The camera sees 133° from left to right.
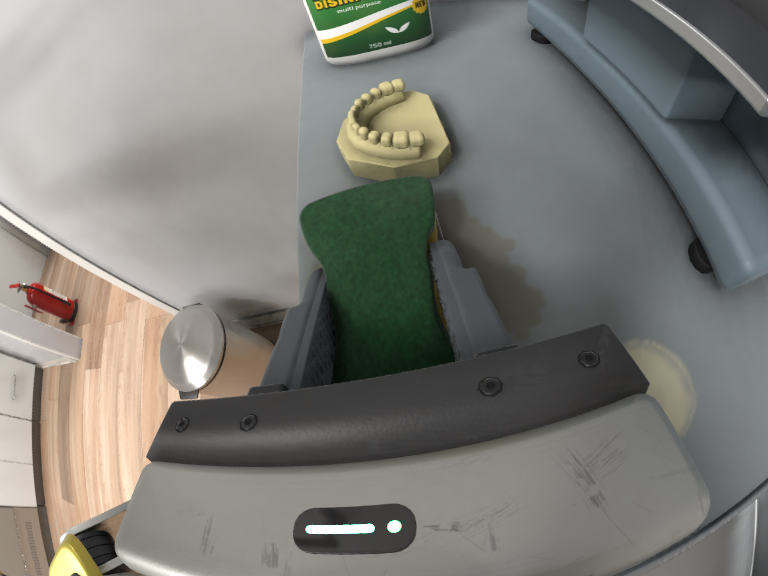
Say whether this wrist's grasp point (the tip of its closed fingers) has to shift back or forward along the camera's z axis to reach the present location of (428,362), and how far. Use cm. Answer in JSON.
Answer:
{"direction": "back", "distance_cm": 3.6}

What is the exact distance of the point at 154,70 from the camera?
298mm

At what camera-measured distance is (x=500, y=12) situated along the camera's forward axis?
0.868 ft

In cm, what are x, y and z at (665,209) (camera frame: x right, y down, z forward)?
(17.3, -4.8, 14.8)

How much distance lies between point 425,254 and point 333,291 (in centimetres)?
4.1

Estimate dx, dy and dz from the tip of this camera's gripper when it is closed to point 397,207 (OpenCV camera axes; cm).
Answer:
(0.6, -2.9, -0.9)

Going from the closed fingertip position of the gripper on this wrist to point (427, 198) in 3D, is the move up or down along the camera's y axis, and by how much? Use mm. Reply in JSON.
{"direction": "up", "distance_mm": 33}

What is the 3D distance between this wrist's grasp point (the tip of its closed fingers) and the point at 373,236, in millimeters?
20

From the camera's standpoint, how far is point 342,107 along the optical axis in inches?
9.07

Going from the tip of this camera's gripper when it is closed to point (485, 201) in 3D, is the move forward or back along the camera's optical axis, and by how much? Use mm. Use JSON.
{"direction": "forward", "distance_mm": 21}

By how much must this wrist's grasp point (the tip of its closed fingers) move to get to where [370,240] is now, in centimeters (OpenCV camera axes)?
(-0.6, -1.3, -1.3)

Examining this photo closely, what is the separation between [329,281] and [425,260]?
0.133 ft

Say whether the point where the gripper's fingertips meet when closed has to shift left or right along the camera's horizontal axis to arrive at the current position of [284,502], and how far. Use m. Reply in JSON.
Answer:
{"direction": "left", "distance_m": 0.016}

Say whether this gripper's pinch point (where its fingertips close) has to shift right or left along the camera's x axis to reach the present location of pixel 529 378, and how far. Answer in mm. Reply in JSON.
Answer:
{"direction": "right", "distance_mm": 27}

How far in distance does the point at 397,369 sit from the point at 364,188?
0.085 m

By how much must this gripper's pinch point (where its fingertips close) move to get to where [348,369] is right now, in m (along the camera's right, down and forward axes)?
(-0.013, 0.037, -0.032)

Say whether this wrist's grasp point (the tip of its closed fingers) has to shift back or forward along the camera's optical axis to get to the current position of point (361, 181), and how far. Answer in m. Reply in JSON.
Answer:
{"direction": "forward", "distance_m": 0.043}

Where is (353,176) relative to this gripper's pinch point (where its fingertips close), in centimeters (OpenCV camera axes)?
(-1.9, -6.3, 4.6)

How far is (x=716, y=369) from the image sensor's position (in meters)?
0.109

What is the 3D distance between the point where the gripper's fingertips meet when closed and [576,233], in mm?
106
